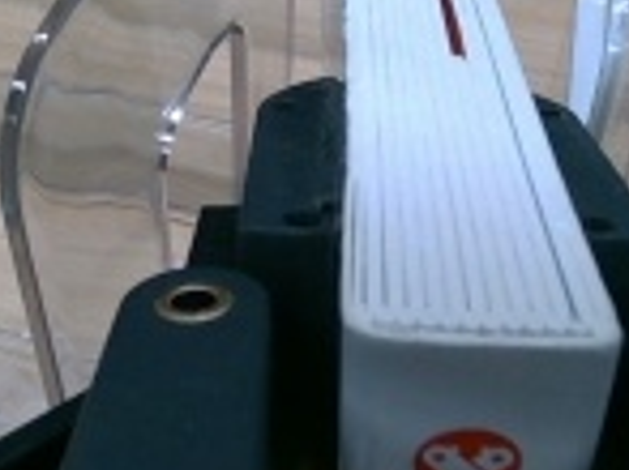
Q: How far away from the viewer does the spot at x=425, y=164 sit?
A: About 3.1 inches.
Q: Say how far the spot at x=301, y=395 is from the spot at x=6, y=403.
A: About 6.6 inches.
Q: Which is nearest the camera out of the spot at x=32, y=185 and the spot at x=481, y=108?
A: The spot at x=481, y=108.
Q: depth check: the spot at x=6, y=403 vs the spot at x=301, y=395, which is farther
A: The spot at x=6, y=403.
